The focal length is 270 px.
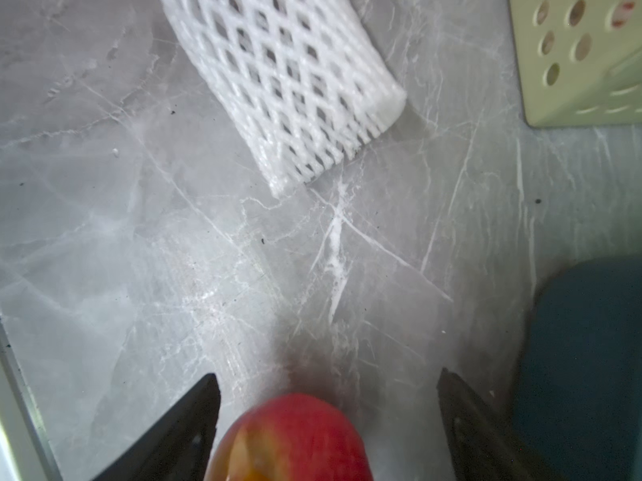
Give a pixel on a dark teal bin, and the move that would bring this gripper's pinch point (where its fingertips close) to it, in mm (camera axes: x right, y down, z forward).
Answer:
[600,354], offset (87, -14, -11)

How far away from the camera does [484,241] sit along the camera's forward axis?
141 mm

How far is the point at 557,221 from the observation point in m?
0.14

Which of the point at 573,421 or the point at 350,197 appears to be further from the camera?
the point at 350,197

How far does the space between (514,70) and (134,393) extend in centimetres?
26.0

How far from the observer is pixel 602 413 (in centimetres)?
7.9

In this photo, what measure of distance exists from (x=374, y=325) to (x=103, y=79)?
19.4 centimetres

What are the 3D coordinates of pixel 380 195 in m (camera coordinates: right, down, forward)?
(0.033, -0.023, 0.144)

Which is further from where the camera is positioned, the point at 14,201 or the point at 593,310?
the point at 14,201

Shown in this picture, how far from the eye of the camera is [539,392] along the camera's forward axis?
0.11 meters

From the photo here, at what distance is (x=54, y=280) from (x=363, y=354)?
163 mm

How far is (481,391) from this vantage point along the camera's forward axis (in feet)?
0.44

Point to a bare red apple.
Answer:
(295, 437)

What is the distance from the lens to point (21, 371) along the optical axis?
14.2 centimetres

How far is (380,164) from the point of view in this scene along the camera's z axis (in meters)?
0.15

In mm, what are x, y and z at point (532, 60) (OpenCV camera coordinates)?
(108, -86, 132)

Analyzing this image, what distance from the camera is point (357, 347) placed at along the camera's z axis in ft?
0.46

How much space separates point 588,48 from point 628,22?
1.6 cm

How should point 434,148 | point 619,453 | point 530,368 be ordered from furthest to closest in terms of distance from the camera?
point 434,148
point 530,368
point 619,453
